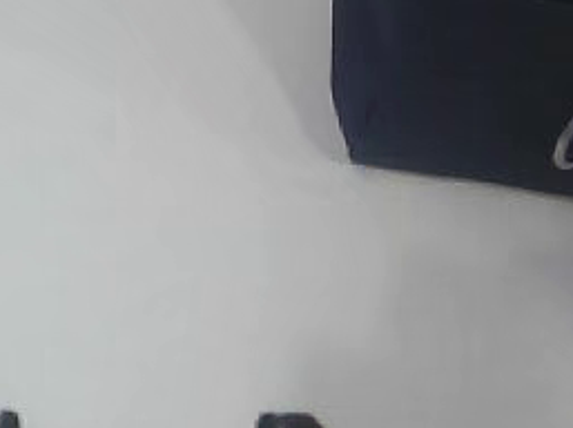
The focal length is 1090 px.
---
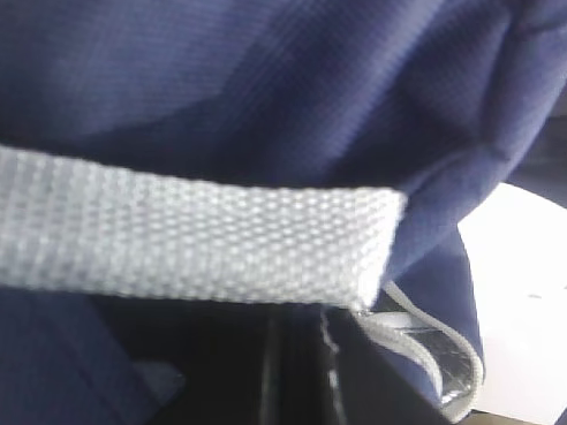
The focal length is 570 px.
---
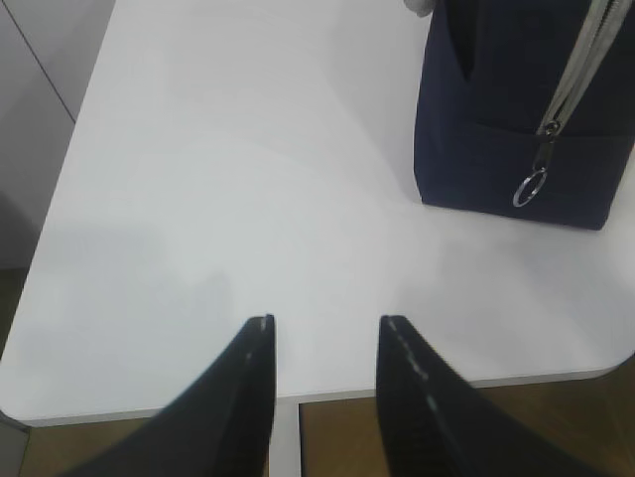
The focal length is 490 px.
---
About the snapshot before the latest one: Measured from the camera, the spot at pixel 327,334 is 9 centimetres away.
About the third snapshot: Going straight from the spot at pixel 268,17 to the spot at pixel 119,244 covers 34 centimetres.
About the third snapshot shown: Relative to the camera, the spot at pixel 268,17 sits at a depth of 60 centimetres.
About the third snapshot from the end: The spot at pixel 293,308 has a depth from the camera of 39 centimetres.
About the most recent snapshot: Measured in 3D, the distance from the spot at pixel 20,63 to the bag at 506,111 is 84 centimetres.
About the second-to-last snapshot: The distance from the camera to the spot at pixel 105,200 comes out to 9 centimetres.
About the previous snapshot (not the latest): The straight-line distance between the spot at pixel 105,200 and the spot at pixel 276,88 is 4 centimetres.
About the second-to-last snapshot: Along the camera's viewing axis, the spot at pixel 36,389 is 9 centimetres out.
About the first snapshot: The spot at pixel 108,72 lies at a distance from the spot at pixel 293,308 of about 13 centimetres.
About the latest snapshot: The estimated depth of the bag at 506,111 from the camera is 32 centimetres.
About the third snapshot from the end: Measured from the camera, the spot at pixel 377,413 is 37 centimetres away.
